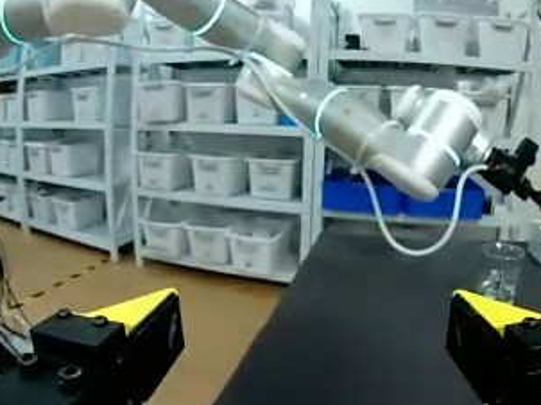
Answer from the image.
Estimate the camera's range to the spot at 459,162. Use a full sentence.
The range from the camera to the spot at 459,162 is 0.59 metres.
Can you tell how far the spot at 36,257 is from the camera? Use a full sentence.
The spot at 36,257 lies at roughly 2.41 metres from the camera.
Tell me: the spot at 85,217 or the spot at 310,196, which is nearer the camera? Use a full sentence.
Weighing the spot at 85,217 against the spot at 310,196 for camera distance, the nearer is the spot at 310,196.
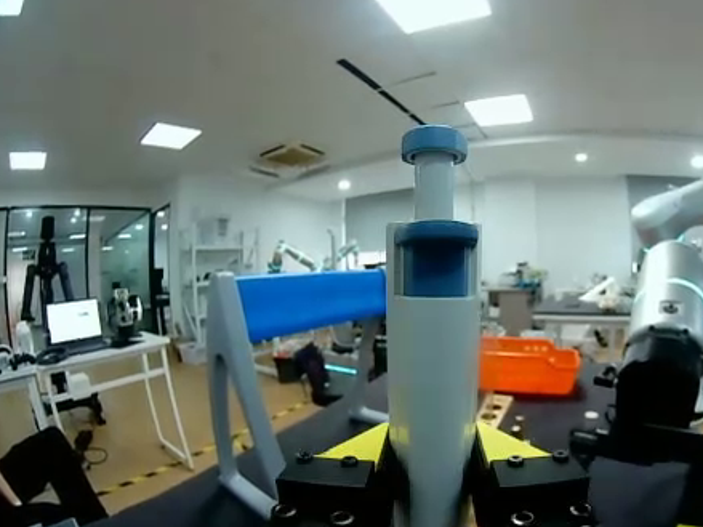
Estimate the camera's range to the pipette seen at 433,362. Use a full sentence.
The range from the camera to the pipette seen at 433,362 is 0.08 metres.
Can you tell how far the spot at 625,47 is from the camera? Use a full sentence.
The spot at 625,47 lies at roughly 1.48 metres from the camera.
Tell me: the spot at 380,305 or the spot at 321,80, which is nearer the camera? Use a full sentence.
Weighing the spot at 380,305 against the spot at 321,80 for camera distance, the nearer is the spot at 380,305.
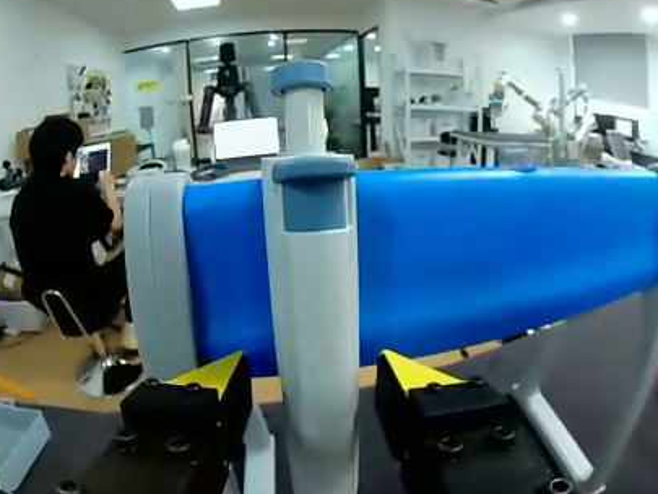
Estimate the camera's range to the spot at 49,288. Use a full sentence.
The range from the camera to the spot at 49,288 is 0.92 metres.
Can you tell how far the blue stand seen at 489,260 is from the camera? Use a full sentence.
The blue stand seen at 489,260 lies at roughly 0.12 metres from the camera.
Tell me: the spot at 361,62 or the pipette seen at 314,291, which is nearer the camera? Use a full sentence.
Weighing the spot at 361,62 against the pipette seen at 314,291 for camera distance, the nearer is the pipette seen at 314,291.
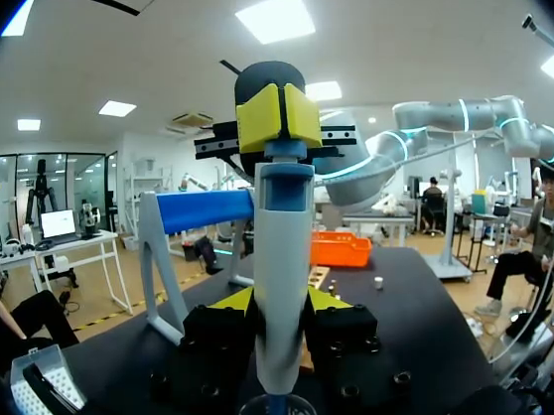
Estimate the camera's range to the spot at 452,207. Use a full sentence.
The range from the camera to the spot at 452,207 is 1.86 metres.
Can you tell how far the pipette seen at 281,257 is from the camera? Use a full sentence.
The pipette seen at 281,257 lies at roughly 0.08 metres from the camera.
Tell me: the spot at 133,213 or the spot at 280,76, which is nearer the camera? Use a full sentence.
Weighing the spot at 133,213 against the spot at 280,76 for camera distance, the nearer is the spot at 280,76.
